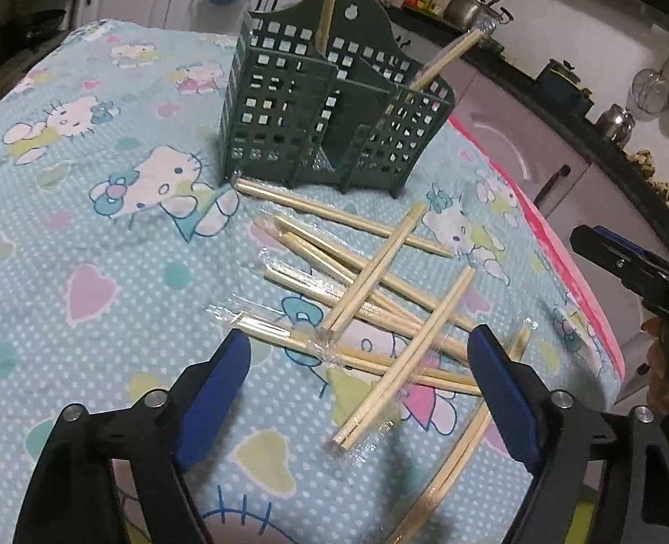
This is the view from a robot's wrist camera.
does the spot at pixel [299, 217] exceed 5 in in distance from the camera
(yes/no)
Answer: yes
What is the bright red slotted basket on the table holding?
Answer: The basket is dark green, not red; it holds chopsticks.
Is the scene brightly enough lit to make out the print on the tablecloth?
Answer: Yes, it is clearly lit.
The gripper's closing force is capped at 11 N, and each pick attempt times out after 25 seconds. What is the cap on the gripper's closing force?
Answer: The closing force is capped at 11 N.
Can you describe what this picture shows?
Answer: Gripper jaws with dark blue pads reach toward a pile of wooden chopsticks beside a slotted holder on a cartoon-print tablecloth, with kitchen cabinets and a counter behind.
